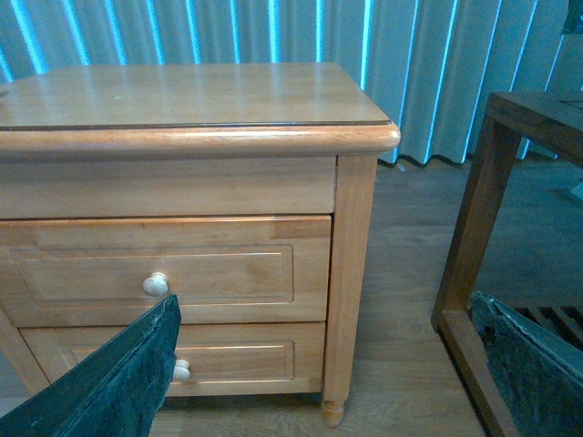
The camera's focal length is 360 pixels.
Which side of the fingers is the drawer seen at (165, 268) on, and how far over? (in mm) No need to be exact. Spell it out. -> One hundred forty-six millimetres to the left
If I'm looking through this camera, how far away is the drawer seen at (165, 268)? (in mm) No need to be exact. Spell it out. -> Three hundred ninety-one millimetres
